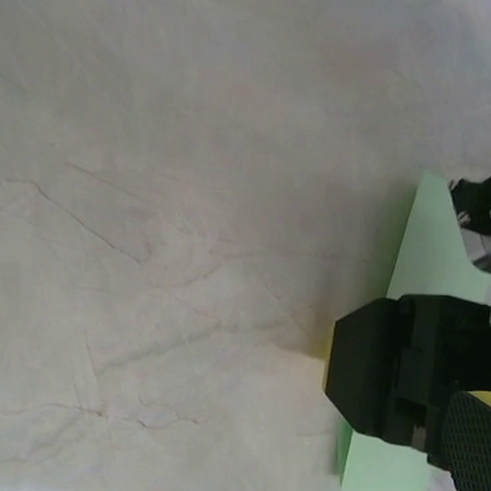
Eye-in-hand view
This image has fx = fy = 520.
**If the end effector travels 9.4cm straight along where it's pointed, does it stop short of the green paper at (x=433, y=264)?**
Yep.

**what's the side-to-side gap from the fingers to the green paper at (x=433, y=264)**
Right 16.6cm.

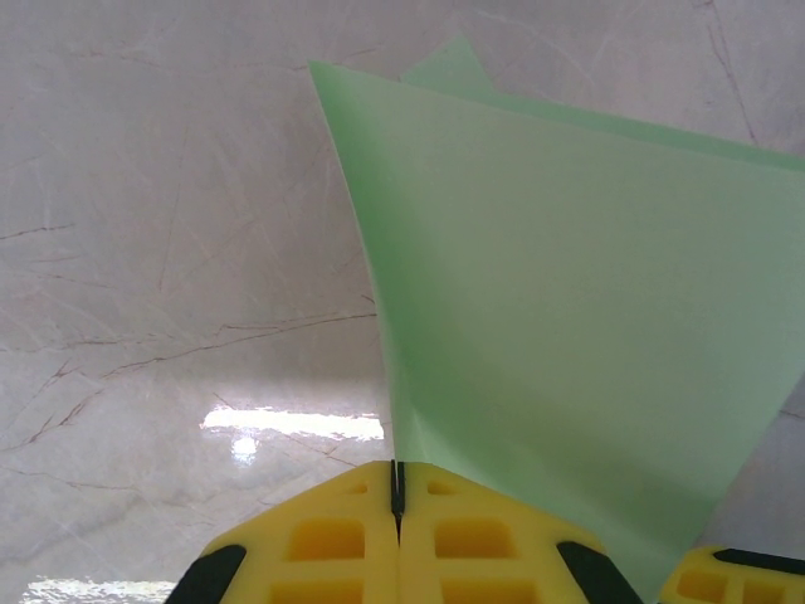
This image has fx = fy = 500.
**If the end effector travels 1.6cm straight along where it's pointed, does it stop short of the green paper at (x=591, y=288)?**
Yep.

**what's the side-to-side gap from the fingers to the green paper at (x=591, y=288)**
Right 4.5cm.

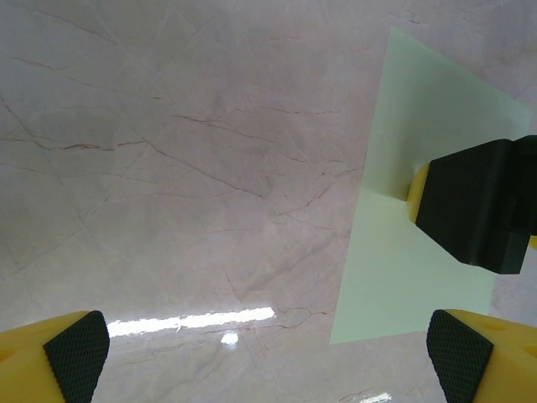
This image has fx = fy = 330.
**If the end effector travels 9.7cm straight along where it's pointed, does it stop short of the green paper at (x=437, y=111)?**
Yep.

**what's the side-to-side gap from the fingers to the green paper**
Right 11.5cm.

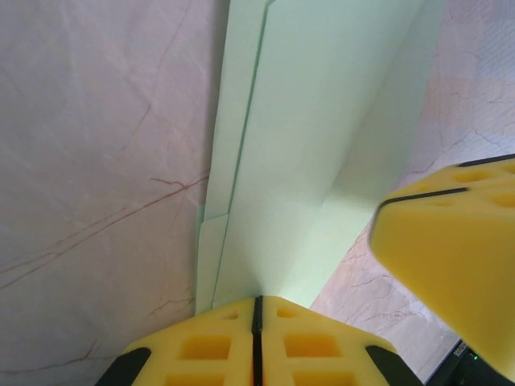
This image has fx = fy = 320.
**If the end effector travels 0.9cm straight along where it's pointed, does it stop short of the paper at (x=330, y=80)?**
Yep.

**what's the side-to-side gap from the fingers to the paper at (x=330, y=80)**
Right 2.0cm.

